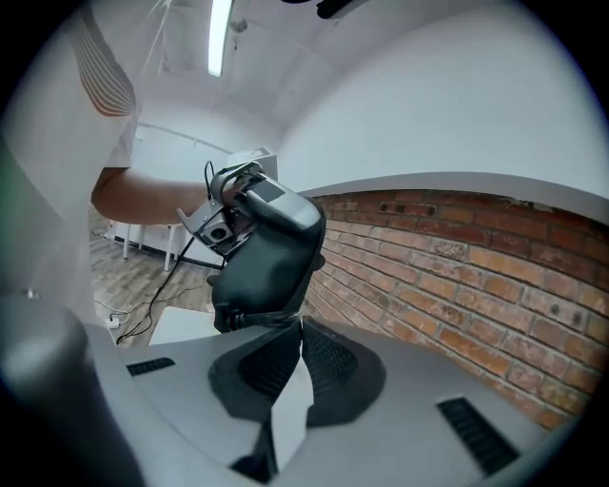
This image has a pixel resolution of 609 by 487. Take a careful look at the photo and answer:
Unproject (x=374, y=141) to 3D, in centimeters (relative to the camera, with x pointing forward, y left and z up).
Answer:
(48.8, -29.9, 43.8)

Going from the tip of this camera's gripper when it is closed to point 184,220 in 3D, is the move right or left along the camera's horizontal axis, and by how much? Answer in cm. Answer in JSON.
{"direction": "left", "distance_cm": 13.1}

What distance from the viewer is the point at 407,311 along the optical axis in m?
0.37

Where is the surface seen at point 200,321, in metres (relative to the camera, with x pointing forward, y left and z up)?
(0.392, 0.346, -0.257)

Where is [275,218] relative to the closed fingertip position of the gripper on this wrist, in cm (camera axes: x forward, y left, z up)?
(0.8, 1.5, 7.5)

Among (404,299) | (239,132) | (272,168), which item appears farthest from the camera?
(239,132)

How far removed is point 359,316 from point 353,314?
0.092 ft

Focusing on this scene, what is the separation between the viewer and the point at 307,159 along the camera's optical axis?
3.446ft

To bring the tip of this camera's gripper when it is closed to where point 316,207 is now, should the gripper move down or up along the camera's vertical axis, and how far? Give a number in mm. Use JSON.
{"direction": "up", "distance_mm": 84}

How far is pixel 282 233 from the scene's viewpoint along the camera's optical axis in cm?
12.0

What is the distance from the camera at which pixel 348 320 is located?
542 millimetres

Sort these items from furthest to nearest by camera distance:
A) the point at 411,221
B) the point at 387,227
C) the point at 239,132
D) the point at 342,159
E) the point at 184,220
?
the point at 239,132 > the point at 342,159 > the point at 387,227 > the point at 411,221 > the point at 184,220

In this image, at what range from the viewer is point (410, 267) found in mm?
408

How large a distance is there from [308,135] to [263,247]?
1.57 meters

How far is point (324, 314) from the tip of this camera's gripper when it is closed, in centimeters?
63.7

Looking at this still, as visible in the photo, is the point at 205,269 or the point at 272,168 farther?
the point at 205,269

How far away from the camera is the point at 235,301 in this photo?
0.316 ft

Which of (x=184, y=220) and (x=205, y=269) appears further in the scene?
(x=205, y=269)

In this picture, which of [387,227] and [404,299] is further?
[387,227]

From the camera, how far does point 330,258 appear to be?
746mm

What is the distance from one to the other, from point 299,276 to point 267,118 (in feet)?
11.26

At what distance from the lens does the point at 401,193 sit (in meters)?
0.49

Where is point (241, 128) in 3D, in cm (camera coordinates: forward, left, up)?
(213.0, 115.0, 218.7)

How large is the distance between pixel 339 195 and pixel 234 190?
77.8cm

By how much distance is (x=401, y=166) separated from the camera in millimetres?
371

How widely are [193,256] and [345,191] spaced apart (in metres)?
2.74

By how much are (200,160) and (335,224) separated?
2.68m
